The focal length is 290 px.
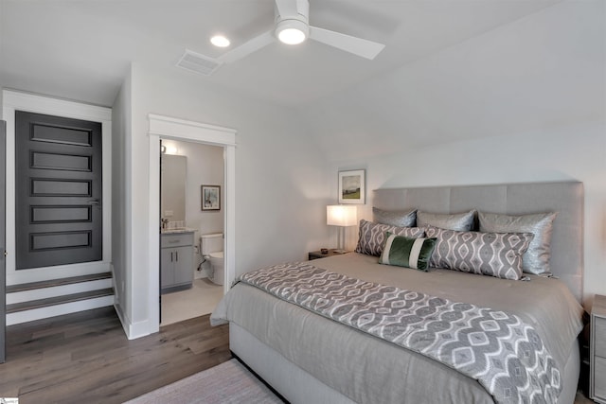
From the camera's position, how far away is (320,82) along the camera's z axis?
3150 mm

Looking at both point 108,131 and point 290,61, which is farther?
point 108,131

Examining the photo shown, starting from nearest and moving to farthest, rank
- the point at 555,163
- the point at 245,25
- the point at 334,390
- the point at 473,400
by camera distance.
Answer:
the point at 473,400 → the point at 334,390 → the point at 245,25 → the point at 555,163

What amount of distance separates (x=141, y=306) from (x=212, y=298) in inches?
48.4

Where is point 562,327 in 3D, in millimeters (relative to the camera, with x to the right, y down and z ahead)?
(1570, 761, 1764)

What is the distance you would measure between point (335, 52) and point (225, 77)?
1220 millimetres

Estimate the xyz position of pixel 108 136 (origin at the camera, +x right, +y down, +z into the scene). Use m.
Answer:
(-2.67, -0.90, 4.00)

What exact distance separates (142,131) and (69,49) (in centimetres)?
83

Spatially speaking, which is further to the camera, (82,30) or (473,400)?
(82,30)

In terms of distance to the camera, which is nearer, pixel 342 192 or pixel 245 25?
pixel 245 25

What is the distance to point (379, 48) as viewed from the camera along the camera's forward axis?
175 centimetres

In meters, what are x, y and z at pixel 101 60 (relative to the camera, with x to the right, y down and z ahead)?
(-1.83, -1.29, 2.66)

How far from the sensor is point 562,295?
2.06 meters

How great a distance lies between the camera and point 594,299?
2.21 metres

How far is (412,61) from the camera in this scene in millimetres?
2625

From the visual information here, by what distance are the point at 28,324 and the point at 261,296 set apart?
2852 mm

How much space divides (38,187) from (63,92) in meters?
1.21

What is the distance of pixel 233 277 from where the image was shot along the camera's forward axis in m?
3.42

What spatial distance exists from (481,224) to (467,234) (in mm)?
259

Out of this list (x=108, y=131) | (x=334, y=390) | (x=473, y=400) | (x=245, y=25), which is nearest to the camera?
(x=473, y=400)

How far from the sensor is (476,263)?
95.3 inches

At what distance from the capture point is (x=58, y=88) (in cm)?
333

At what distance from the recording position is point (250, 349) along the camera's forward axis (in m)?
2.21
